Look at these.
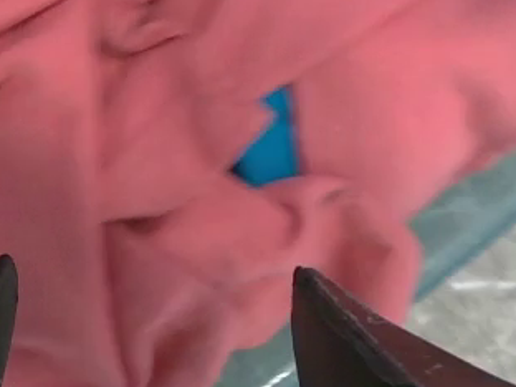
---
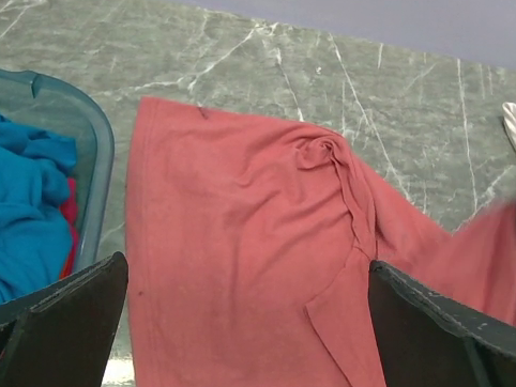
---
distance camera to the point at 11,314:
9.0 centimetres.
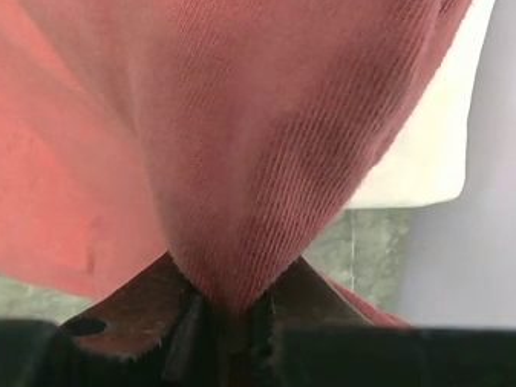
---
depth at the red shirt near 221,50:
10.2 centimetres.
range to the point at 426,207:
49.0 centimetres.
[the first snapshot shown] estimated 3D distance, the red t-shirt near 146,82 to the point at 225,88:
2.3 centimetres.
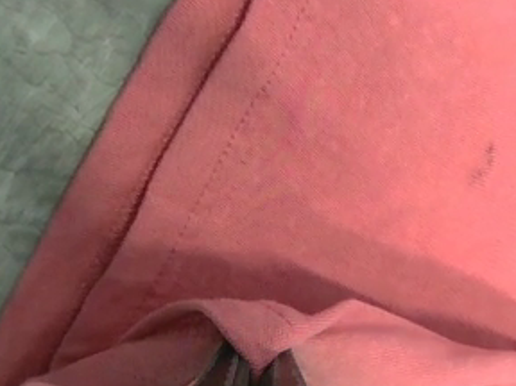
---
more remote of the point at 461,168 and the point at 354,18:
The point at 461,168.
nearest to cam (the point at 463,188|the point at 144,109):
The point at 144,109.
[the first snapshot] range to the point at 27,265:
18.1 centimetres.
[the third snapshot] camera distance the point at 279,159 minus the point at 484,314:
-35.2 centimetres.
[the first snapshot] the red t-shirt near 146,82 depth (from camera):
18.6 centimetres.
